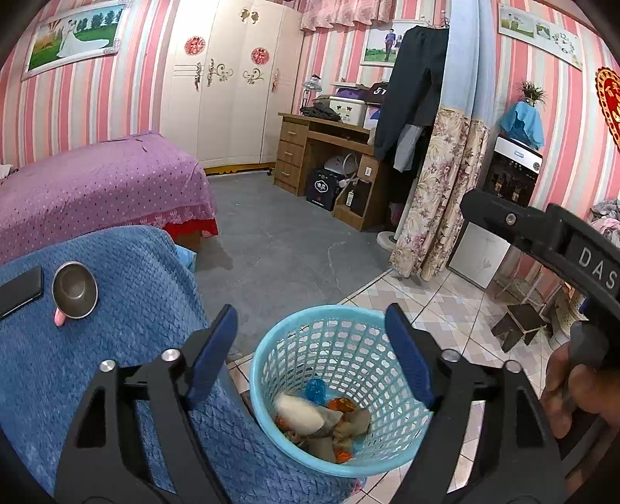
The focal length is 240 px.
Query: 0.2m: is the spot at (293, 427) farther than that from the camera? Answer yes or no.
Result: Yes.
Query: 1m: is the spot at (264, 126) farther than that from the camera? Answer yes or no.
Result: Yes.
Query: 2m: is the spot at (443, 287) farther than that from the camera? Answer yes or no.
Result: No.
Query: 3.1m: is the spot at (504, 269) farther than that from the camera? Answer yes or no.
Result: No.
